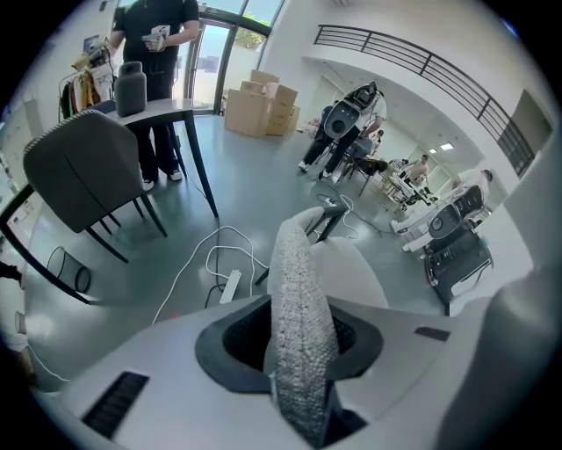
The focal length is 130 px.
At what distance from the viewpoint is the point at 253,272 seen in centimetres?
79.9

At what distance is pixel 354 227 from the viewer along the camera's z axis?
56.33 inches

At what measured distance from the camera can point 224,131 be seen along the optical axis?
206.7 cm

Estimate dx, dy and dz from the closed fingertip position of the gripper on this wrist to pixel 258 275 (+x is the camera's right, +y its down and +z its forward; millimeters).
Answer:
(-161, 247, 689)

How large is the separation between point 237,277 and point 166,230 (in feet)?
2.05

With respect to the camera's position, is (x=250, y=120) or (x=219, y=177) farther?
(x=250, y=120)

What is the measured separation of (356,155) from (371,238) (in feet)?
4.54

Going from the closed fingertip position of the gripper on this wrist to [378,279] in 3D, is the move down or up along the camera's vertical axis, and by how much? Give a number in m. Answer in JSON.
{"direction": "down", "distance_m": 0.447}

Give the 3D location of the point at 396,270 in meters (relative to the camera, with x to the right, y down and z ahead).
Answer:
(1.338, 0.501, 1.245)

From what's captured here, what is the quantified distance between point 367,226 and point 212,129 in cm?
308.1

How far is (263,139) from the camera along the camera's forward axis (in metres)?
2.26

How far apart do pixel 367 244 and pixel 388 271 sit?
1.262 feet

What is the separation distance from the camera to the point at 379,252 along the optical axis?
4.329ft

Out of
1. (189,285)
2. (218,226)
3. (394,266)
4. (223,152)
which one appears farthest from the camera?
(223,152)

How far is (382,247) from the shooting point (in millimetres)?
1395

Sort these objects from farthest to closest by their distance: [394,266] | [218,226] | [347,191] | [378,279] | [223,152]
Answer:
1. [347,191]
2. [223,152]
3. [394,266]
4. [378,279]
5. [218,226]

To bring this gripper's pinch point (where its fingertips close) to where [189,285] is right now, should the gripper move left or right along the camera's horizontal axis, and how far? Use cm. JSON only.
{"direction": "left", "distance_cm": 54.6}

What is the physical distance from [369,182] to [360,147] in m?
1.49

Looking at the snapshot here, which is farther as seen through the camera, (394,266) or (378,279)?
(394,266)

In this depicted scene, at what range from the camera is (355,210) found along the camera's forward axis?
5.467 ft

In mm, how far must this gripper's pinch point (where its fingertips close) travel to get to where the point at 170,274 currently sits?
877

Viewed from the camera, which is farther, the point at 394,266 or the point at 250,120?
the point at 250,120

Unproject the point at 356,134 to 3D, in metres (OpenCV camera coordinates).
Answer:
(0.935, -1.191, 1.369)

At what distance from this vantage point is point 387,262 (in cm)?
127.2

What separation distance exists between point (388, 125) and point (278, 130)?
512.7 centimetres

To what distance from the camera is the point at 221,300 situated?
605 millimetres

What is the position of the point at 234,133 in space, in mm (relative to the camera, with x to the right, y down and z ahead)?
(-925, -1793, 2116)
